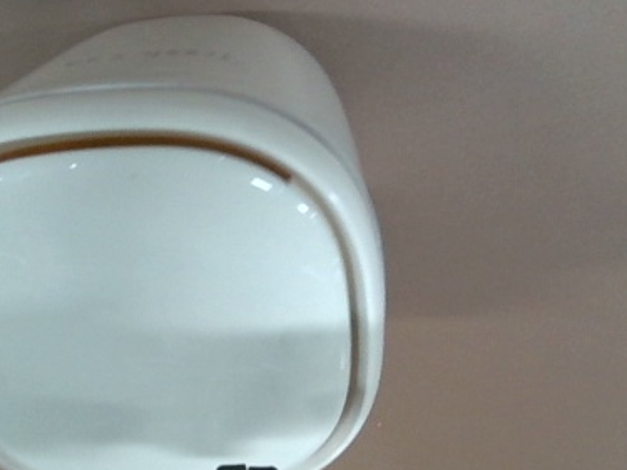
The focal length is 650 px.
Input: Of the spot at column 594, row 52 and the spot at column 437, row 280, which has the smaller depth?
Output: the spot at column 594, row 52
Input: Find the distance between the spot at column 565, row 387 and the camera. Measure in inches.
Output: 14.4 inches
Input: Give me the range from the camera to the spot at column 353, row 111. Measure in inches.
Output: 11.4 inches
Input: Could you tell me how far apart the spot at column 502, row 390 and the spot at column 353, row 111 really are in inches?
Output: 7.3 inches
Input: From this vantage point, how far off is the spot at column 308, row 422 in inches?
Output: 7.3 inches
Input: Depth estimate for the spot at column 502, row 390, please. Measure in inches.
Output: 14.4 inches
